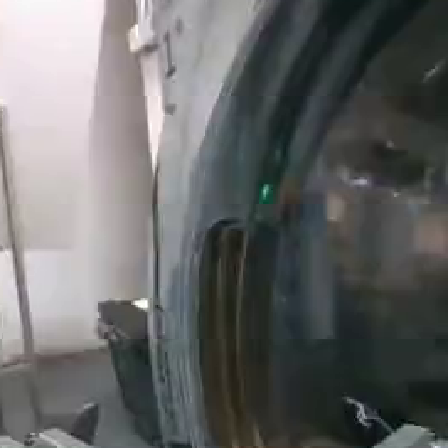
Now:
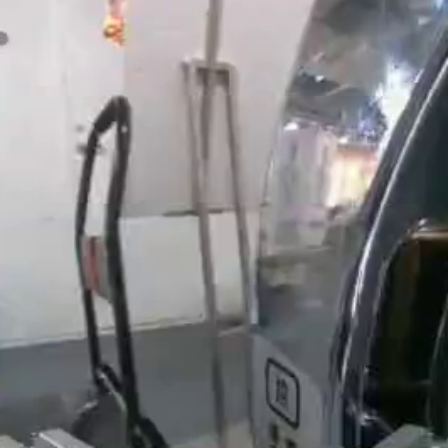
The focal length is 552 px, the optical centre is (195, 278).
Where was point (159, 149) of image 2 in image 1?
out of view
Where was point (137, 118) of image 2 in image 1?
out of view
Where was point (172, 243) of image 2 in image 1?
out of view
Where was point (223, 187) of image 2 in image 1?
out of view
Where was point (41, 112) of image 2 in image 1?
out of view
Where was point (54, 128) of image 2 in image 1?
out of view
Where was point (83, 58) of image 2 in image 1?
out of view
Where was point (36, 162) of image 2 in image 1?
out of view
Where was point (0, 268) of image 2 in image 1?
out of view
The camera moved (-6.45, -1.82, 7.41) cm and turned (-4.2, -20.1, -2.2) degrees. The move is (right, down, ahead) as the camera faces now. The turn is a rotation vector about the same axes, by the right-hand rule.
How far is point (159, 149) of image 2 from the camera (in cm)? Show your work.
In image 1: out of view, so can't triangulate
Depth by eye ≈ 139.2 cm
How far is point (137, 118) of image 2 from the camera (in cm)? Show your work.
In image 1: out of view, so can't triangulate
Depth by eye ≈ 133.3 cm
